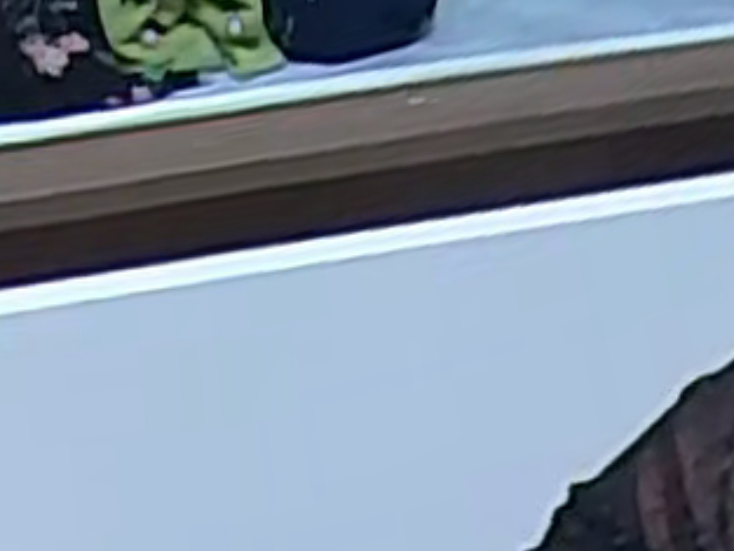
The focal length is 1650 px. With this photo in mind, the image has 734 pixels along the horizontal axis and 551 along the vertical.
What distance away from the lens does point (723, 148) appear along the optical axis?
84.6cm

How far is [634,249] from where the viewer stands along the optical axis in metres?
0.864

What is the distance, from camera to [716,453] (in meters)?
0.341

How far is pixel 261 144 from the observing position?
803 mm

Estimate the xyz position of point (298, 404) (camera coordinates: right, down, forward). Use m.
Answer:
(-0.037, 0.068, 0.880)

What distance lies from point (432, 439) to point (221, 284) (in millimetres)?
166

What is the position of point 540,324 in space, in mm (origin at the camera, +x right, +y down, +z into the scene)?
(90, 25, 881)

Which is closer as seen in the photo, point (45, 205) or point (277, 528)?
point (45, 205)

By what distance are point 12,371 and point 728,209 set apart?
0.371 meters

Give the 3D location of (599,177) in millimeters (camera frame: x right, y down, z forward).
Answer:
(115, -50, 841)

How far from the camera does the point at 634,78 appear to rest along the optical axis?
0.851 m

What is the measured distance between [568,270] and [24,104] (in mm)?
291

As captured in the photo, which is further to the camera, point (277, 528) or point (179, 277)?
point (277, 528)

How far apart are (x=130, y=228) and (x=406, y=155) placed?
0.140 m

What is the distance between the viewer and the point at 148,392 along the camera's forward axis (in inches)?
33.63

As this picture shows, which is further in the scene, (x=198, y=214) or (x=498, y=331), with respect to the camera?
(x=498, y=331)

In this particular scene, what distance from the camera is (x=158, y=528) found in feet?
2.978

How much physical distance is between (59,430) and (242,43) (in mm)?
225

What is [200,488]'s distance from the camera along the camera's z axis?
35.44 inches

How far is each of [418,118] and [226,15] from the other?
119mm

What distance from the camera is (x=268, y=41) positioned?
85.8 cm
